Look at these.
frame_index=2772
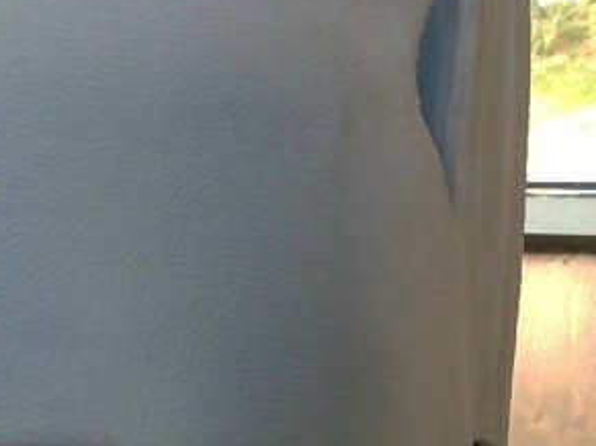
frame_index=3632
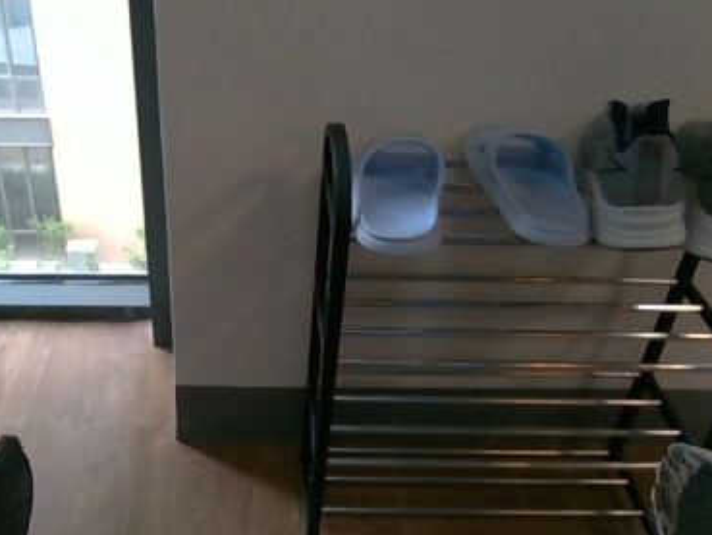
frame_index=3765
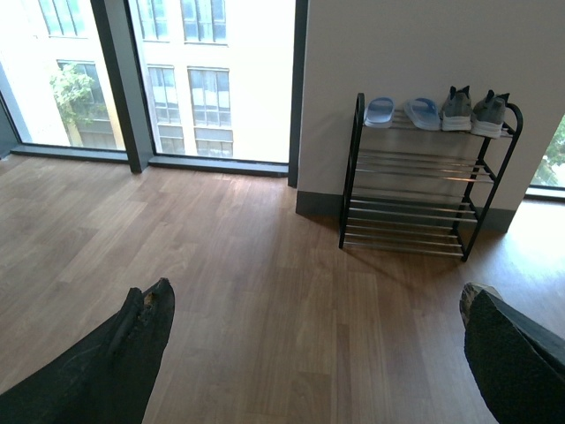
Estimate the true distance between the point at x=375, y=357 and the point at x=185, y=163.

138.1 cm

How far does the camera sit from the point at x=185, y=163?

186.8 cm

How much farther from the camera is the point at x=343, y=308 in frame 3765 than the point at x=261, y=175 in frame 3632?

14.9 cm

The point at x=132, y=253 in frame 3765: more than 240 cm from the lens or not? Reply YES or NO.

NO

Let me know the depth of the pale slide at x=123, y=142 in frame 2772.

6.7 cm

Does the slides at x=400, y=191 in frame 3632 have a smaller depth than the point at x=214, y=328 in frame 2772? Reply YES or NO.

NO

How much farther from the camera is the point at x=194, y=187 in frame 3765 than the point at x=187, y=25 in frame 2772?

161.7 cm

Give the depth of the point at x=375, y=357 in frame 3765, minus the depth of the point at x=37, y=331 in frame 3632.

-47.8 cm

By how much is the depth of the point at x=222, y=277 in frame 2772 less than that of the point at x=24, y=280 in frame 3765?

108.0 cm

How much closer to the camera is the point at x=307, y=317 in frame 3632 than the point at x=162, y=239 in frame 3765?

35.5 cm

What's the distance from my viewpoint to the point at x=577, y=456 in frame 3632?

109.8 cm

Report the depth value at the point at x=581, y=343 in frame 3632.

105.9 cm

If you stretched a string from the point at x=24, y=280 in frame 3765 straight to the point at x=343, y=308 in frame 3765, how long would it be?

103.6 cm

